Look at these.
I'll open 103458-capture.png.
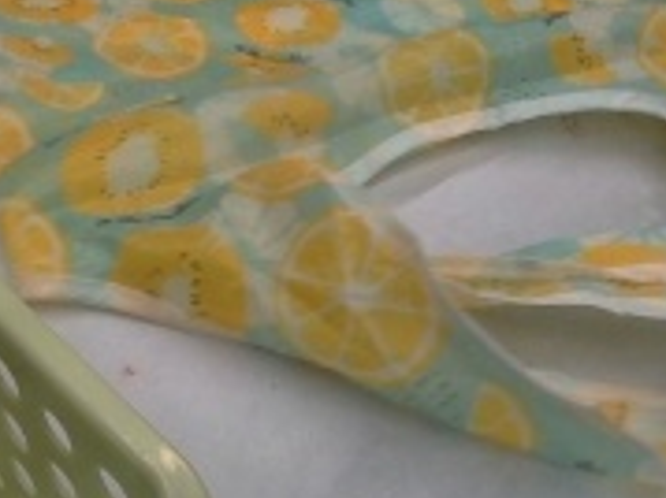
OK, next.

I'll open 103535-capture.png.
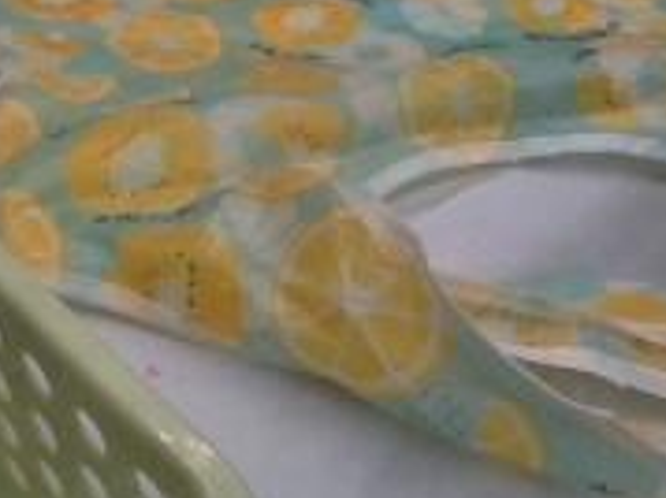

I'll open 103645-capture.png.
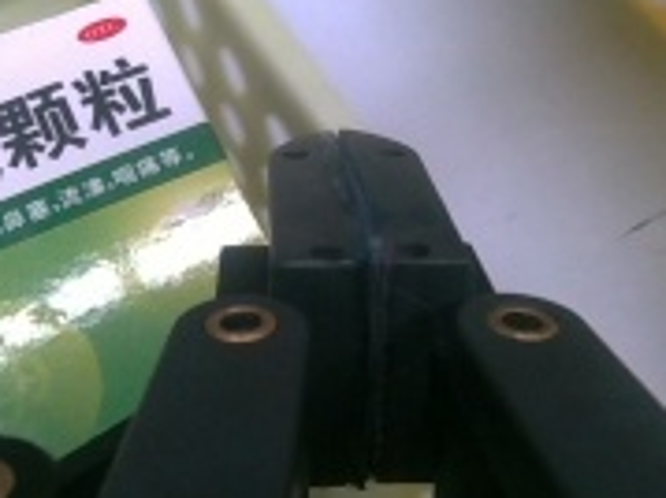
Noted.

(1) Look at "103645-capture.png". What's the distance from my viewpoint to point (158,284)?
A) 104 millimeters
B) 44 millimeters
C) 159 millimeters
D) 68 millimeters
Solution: A) 104 millimeters
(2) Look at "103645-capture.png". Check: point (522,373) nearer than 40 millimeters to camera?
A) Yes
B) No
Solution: B) No
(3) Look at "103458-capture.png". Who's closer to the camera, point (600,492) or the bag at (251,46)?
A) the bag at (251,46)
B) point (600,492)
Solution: B) point (600,492)
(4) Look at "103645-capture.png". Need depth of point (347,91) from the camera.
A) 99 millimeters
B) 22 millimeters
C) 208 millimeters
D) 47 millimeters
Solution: C) 208 millimeters
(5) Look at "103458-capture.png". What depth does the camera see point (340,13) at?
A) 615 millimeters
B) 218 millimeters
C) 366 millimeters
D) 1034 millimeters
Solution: C) 366 millimeters
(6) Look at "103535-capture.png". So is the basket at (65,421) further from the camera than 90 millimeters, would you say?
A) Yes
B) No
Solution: A) Yes
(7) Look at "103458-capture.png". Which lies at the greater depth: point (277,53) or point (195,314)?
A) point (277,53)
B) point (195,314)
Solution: A) point (277,53)
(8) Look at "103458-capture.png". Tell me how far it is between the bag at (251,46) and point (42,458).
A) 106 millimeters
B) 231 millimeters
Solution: B) 231 millimeters
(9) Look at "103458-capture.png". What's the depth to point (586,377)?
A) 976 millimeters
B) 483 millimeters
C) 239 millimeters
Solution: C) 239 millimeters
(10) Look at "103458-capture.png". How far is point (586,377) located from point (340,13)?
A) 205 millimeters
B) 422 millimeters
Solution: A) 205 millimeters
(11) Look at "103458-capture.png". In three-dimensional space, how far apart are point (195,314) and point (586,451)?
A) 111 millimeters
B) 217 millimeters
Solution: A) 111 millimeters
